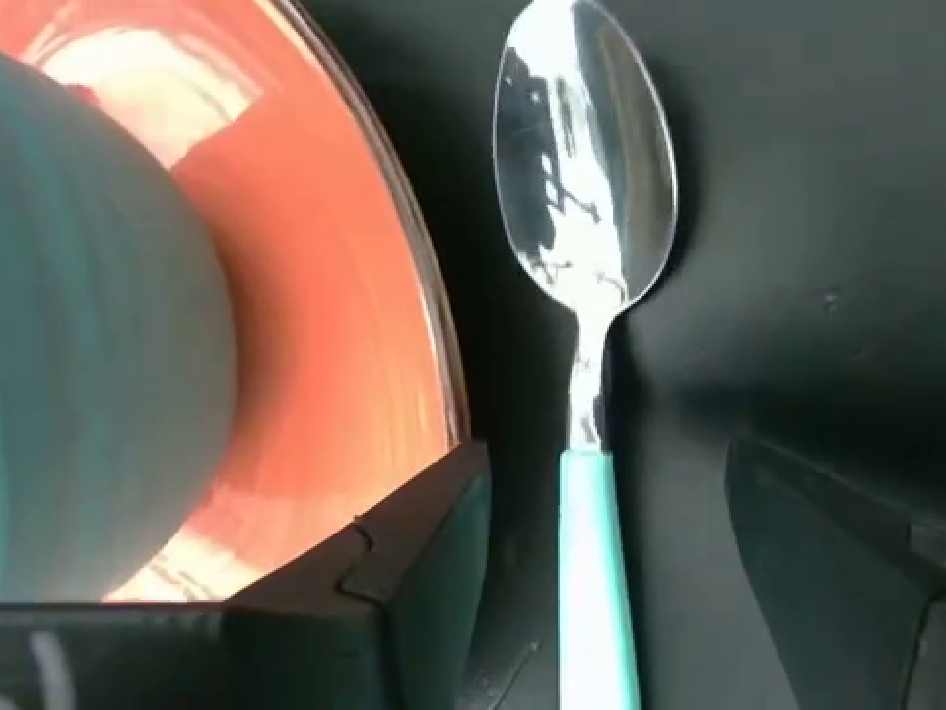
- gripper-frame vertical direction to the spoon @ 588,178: up
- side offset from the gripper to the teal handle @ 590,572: 3 millimeters left
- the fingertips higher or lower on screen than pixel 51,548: higher
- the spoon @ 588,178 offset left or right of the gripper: 4 millimeters left
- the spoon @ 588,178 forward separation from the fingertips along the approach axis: 22 millimeters
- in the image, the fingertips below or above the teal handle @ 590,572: above
